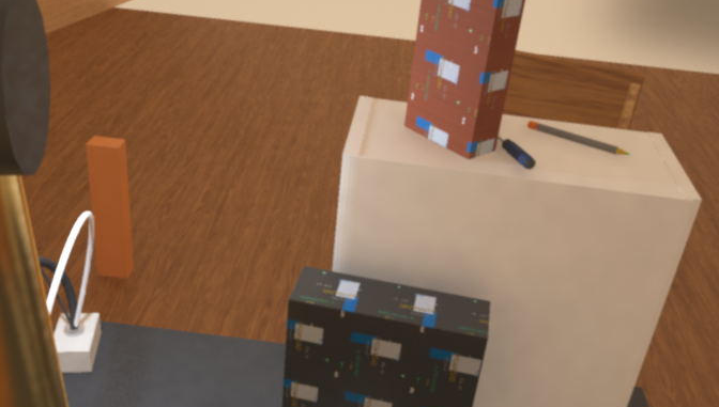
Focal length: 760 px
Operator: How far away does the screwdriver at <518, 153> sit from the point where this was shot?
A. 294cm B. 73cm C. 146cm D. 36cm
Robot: B
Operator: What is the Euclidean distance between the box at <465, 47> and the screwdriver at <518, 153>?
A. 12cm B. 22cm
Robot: A
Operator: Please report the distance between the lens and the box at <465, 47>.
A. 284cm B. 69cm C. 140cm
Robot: B
